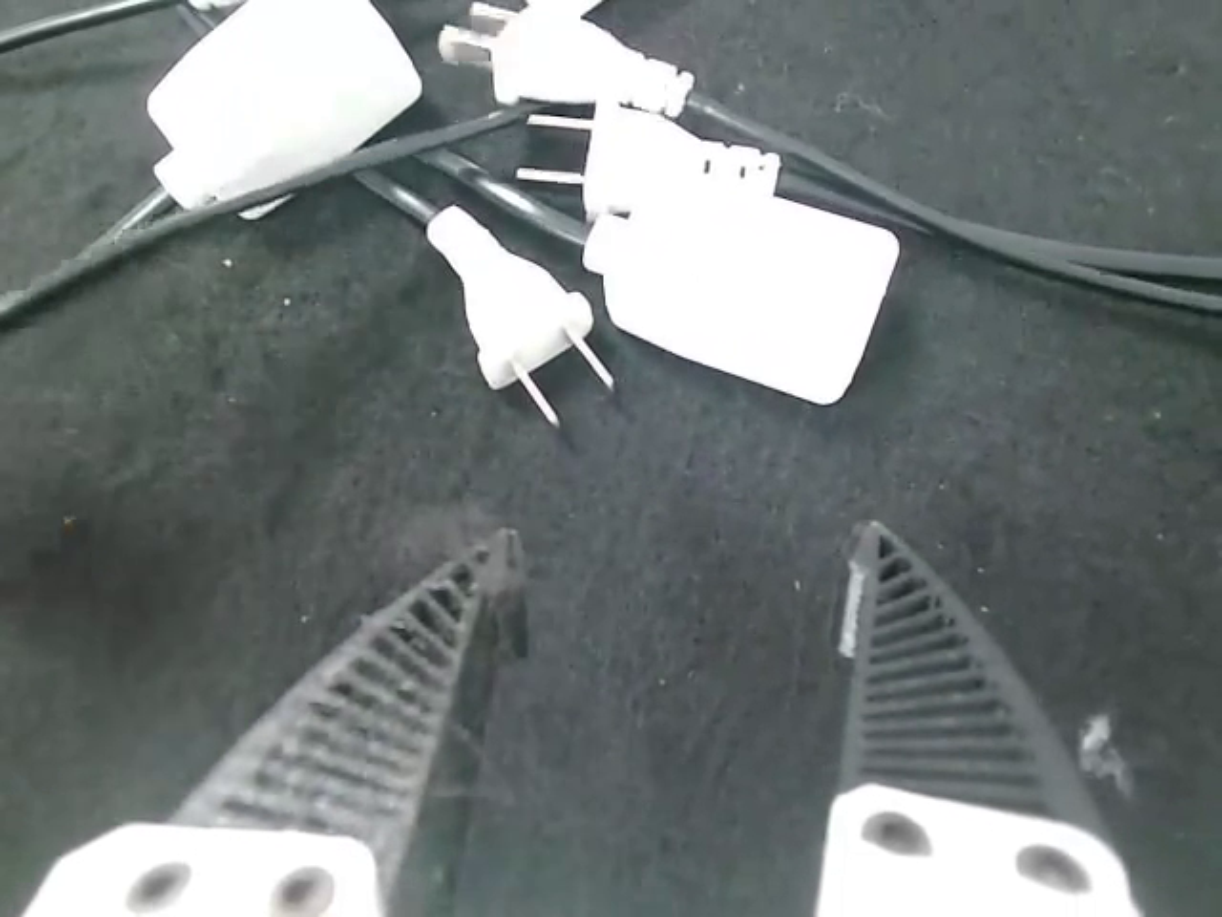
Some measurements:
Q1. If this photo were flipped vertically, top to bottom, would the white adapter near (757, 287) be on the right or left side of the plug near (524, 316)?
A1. right

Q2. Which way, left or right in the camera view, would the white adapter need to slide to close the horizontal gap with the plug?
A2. left

